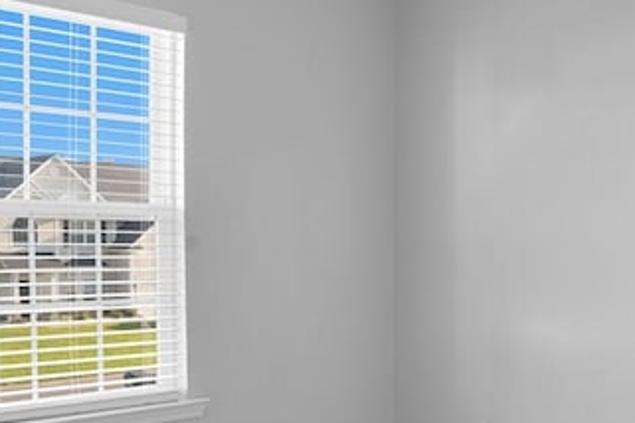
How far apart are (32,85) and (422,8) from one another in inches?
73.3

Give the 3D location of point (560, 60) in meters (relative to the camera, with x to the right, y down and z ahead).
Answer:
(1.01, -0.63, 3.84)

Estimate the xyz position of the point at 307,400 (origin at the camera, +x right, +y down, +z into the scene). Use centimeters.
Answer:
(-4, 83, 417)

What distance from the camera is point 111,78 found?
11.9 ft

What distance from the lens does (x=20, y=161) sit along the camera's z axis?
11.1ft

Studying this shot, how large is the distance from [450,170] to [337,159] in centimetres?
52

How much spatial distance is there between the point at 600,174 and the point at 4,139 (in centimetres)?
220

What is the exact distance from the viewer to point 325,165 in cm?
425

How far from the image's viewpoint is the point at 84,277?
3.54m

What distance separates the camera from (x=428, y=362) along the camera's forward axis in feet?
14.3

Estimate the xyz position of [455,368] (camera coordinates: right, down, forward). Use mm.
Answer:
(632, 719, 4246)

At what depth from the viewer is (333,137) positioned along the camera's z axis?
169 inches

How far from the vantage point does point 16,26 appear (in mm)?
3368

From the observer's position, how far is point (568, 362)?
12.4 feet

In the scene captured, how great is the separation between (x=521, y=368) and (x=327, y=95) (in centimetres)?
148

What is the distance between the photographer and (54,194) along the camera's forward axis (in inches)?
137

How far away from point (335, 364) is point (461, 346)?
582 mm

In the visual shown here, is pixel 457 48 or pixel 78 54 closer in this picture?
pixel 78 54

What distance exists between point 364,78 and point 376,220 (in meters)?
0.67

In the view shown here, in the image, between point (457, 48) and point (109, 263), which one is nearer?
point (109, 263)

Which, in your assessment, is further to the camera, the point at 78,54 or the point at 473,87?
the point at 473,87
